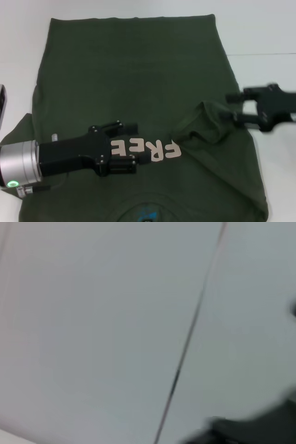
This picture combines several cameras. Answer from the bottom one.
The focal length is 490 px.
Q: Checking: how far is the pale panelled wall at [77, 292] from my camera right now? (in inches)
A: Roughly 34.7 inches.
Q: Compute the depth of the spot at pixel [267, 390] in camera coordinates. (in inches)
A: 30.7 inches.
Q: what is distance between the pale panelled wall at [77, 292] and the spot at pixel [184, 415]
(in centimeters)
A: Roughly 28.9 centimeters in a straight line.
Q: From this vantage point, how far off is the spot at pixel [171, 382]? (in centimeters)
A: Estimated at 82.3 centimeters.
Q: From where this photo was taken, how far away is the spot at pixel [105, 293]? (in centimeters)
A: 86.5 centimeters.
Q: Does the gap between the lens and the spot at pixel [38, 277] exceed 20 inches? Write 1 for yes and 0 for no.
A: 1
